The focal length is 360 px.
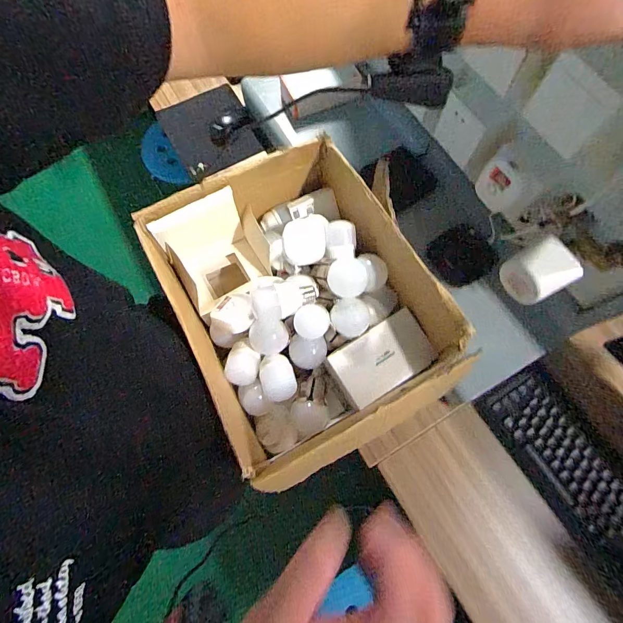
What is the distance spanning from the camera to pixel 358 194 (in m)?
0.530

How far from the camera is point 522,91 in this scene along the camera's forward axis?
458 millimetres

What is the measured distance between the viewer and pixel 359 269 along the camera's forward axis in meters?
0.505

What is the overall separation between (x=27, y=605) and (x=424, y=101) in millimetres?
444

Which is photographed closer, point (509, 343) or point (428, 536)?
point (428, 536)

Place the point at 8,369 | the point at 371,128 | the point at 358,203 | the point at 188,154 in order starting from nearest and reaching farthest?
the point at 8,369
the point at 358,203
the point at 371,128
the point at 188,154

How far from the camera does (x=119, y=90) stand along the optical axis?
243mm

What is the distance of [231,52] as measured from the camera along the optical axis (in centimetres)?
24.8

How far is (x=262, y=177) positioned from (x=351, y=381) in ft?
1.131

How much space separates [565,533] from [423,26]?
2.362ft

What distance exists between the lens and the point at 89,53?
8.64 inches

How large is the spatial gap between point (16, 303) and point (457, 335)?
0.429 m

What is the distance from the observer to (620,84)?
0.376m

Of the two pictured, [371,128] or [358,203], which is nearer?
[358,203]

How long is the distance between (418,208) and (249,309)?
1.312 feet

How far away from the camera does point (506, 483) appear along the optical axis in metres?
0.598

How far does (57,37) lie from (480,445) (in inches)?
28.94

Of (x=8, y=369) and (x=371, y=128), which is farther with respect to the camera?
(x=371, y=128)

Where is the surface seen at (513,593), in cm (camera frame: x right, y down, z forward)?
(31.4, 43.7, 55.5)

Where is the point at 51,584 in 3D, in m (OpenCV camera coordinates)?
(-0.145, 0.152, 0.199)

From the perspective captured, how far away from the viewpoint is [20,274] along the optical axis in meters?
0.197

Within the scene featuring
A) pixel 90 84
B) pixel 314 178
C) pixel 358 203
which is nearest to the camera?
pixel 90 84

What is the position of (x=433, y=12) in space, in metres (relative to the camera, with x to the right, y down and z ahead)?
(0.085, -0.208, 0.248)
